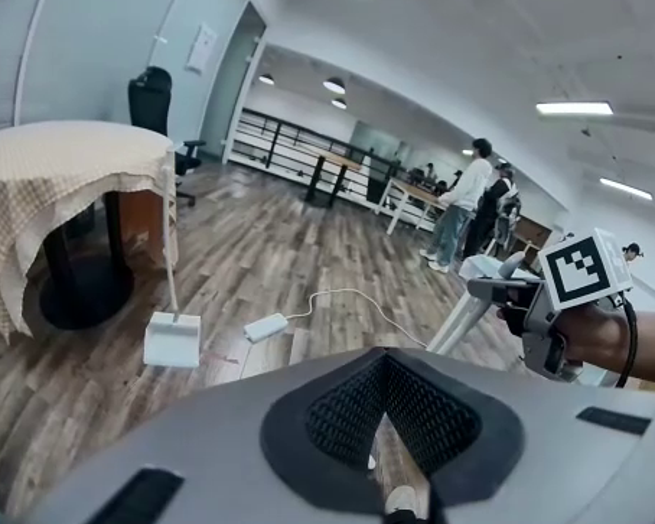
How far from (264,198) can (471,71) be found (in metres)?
4.116

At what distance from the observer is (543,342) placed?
0.157 metres

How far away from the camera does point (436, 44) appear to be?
2313mm

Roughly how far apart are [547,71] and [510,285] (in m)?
4.492

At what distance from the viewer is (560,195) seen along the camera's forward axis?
3.390 meters

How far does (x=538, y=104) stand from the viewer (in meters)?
1.725

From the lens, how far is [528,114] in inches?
102.68

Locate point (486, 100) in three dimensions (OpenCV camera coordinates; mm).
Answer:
(2807, -3033, 2686)

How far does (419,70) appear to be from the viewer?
103.80 inches

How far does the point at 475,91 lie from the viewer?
2.646m

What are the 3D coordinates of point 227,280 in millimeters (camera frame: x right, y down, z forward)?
(-644, 124, 1410)

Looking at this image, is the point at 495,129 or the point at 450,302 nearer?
the point at 450,302

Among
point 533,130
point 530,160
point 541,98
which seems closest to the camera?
point 541,98

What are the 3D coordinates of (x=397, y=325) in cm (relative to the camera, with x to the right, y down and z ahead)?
(48.8, 46.9, 149.9)

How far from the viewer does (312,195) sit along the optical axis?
3.247 meters

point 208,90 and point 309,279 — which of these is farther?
point 208,90

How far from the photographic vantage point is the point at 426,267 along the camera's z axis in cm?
254.5

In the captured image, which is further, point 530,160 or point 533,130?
point 530,160

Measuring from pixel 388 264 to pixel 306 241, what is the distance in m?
0.901

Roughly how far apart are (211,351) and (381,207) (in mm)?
3572

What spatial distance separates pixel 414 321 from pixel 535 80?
4527mm

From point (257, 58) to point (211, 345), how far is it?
3.943 metres

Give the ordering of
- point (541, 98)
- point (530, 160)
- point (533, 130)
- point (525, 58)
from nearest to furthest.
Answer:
1. point (525, 58)
2. point (541, 98)
3. point (533, 130)
4. point (530, 160)
